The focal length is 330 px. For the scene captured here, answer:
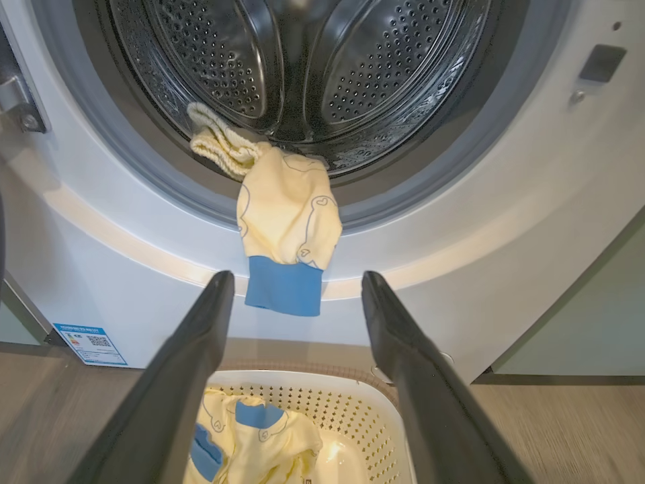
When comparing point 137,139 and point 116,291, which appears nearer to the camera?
point 137,139

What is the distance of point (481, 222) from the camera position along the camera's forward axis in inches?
11.87

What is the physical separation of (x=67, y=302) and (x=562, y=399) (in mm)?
758

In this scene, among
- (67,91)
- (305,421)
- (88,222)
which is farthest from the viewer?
(305,421)

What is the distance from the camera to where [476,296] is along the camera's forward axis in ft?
1.164

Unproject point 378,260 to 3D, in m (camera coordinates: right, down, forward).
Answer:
(0.057, 0.020, 0.340)

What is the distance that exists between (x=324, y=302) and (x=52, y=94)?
0.990 feet

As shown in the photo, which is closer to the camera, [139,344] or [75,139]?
[75,139]

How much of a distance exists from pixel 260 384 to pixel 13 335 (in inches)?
14.13

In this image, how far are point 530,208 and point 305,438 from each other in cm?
35.7

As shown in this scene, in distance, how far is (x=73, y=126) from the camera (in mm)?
234

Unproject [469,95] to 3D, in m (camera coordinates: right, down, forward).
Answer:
(0.110, -0.109, 0.247)

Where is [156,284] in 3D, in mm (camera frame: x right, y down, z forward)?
(-177, 47, 339)

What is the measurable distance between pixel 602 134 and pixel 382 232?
179mm

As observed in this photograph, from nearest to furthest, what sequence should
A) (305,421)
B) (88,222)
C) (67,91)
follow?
(67,91)
(88,222)
(305,421)

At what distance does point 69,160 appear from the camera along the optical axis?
0.834 feet

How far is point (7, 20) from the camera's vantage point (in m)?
0.178

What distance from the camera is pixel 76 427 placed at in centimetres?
45.2

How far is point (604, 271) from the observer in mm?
332

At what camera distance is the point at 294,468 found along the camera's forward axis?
39.4 cm

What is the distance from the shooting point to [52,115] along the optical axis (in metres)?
0.226

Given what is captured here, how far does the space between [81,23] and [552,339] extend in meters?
0.567

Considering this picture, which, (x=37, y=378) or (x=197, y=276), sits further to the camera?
(x=37, y=378)
